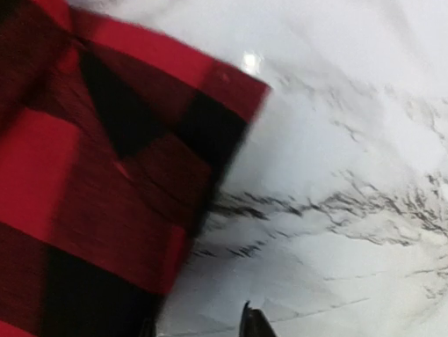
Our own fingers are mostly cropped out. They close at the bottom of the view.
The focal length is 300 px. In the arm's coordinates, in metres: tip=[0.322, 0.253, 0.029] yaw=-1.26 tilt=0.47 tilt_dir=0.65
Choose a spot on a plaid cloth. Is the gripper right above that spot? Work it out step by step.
Plaid cloth: at (76, 135)
Where the gripper would land: (194, 315)
Error right in the image ≈ -0.032 m
Error up in the image ≈ 0.065 m
Image right, in the arm's axes = (cos(yaw), sin(yaw)) = (cos(-1.26), sin(-1.26)) = (0.306, -0.952)
Image up, in the arm's axes = (-sin(yaw), cos(yaw)) = (0.952, 0.306)
Move = error right × image right + error up × image up = -0.032 × (0.306, -0.952) + 0.065 × (0.952, 0.306) = (0.052, 0.050) m
New position = tip + move = (0.322, 0.253) + (0.052, 0.050) = (0.374, 0.303) m
Length of the move = √(0.052² + 0.050²) = 0.072 m
Lined up (within 0.02 m)? 0.072 ≥ 0.02, so no
